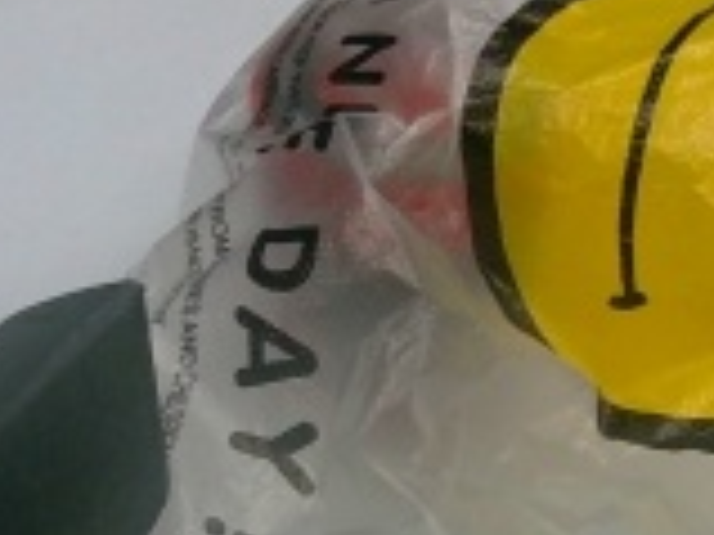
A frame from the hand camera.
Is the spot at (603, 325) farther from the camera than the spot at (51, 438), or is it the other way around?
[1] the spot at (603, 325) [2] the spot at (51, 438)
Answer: 1
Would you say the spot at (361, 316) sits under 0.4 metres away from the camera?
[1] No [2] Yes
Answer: 2
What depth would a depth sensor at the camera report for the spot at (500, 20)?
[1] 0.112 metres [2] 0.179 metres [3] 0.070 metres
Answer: 2
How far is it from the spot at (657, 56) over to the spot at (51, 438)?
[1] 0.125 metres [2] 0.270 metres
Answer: 1
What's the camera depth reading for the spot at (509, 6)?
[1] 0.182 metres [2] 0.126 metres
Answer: 1
